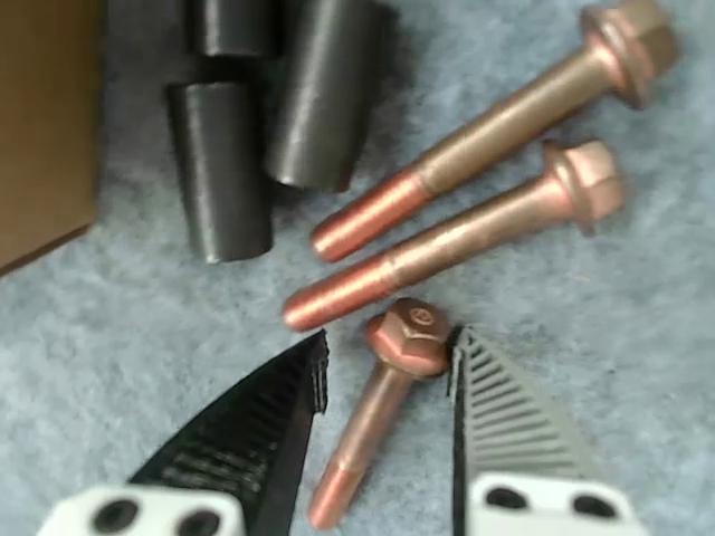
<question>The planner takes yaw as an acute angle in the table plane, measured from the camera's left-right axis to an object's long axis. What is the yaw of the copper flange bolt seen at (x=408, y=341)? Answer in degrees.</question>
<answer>75 deg</answer>
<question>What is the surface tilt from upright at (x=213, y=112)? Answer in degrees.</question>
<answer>76 deg</answer>
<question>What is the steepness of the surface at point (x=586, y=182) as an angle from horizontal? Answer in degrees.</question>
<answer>10 deg</answer>
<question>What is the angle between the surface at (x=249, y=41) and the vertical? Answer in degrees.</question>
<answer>68 deg</answer>
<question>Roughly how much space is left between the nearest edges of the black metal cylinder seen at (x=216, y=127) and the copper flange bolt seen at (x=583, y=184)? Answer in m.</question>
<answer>0.014 m</answer>
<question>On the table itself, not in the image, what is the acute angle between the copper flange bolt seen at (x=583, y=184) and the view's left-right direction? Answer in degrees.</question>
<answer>34 deg</answer>
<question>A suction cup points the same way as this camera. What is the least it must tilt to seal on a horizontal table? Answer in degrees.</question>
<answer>23 deg</answer>
